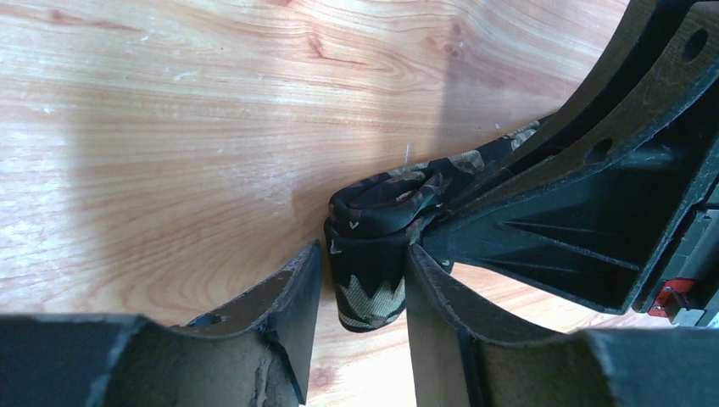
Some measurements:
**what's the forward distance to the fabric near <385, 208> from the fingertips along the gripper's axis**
0.6 cm

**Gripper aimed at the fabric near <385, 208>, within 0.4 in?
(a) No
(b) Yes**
a

